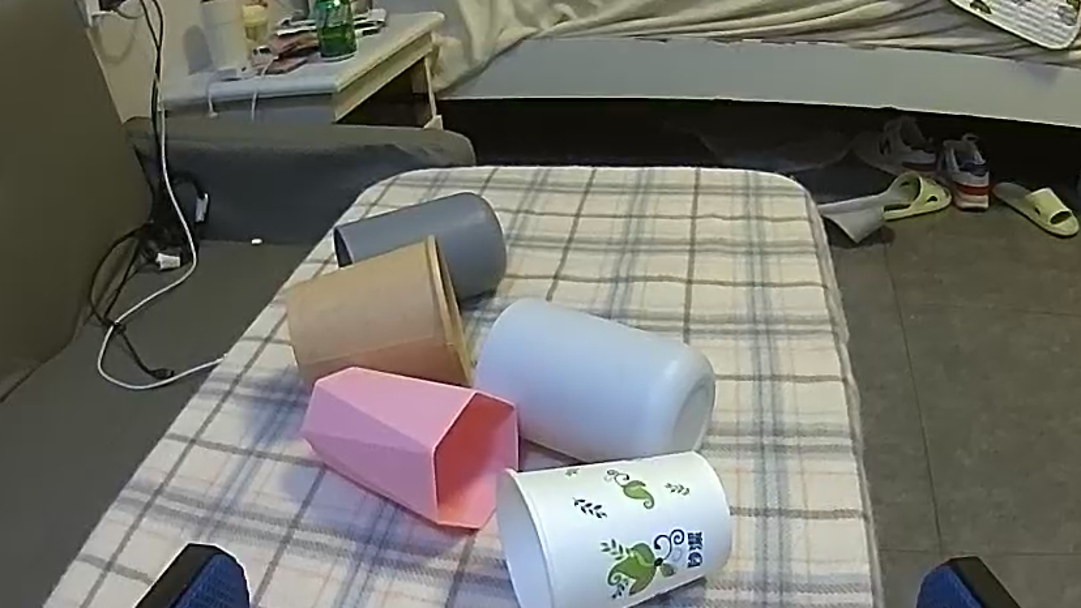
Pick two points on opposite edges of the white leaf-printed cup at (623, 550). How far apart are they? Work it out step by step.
Real size ≈ 5.9 cm
Opposite edges: (588, 465), (644, 601)
Size in pixels = √((644 - 588)² + (601 - 465)²) = 147 px
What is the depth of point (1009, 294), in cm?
143.3
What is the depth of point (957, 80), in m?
1.52
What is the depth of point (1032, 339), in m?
1.30
